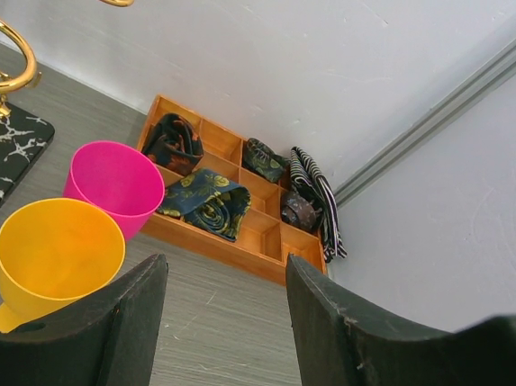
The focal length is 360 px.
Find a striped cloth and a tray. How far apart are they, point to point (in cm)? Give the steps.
Striped cloth: pixel (310, 184), depth ~ 61.5 cm
Tray: pixel (264, 245), depth ~ 59.6 cm
Difference across the image ~ 13.3 cm
Depth difference = 61.5 - 59.6 = 1.9 cm
Distance = sqrt(difference across the image**2 + depth difference**2) = sqrt(13.3**2 + 1.9**2) = 13.4 cm
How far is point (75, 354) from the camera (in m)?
0.063
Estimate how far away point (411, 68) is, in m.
0.583
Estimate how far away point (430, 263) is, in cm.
55.5
